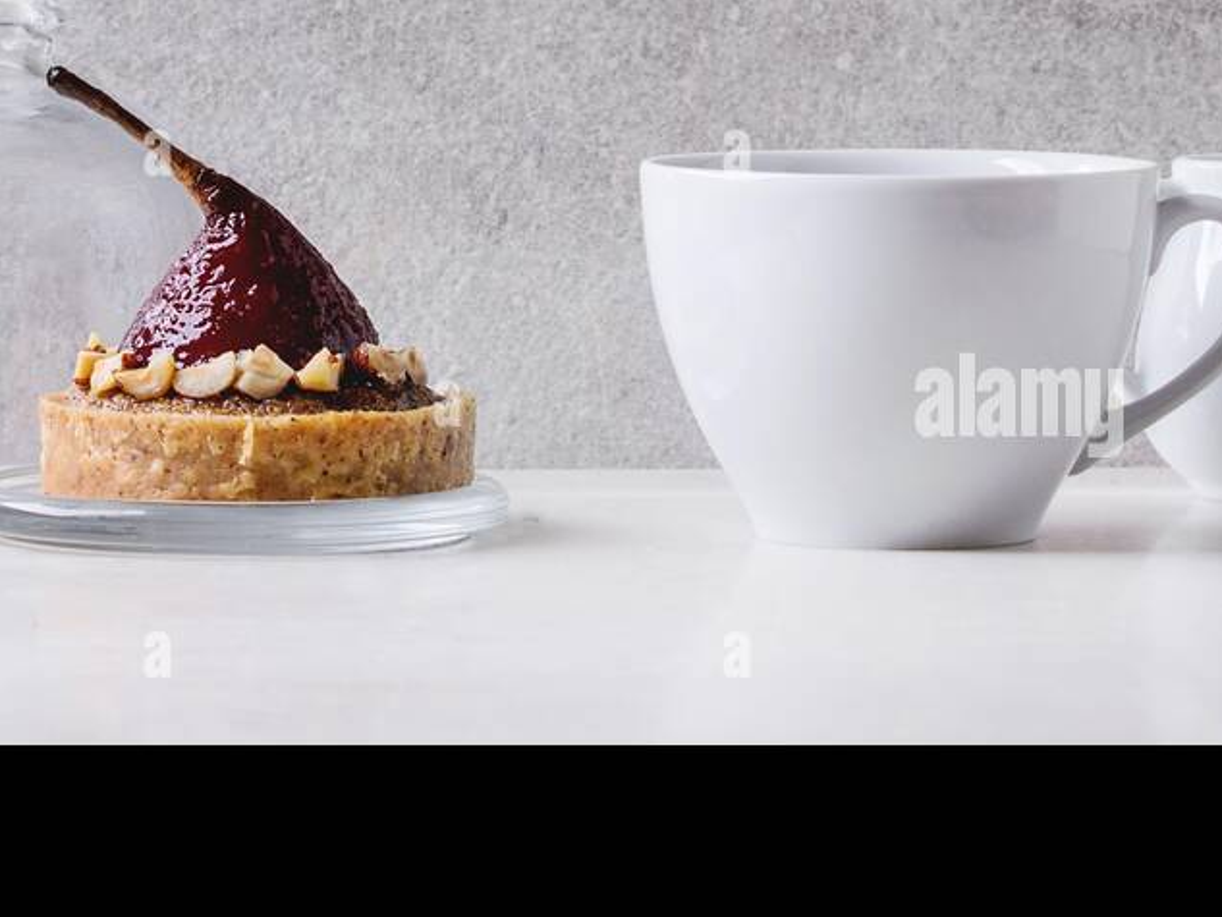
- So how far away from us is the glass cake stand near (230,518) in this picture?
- 81.7 centimetres
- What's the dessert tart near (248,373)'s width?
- 8.1 centimetres
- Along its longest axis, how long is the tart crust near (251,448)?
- 9.2 centimetres
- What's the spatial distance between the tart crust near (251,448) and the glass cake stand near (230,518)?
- 2.2 centimetres
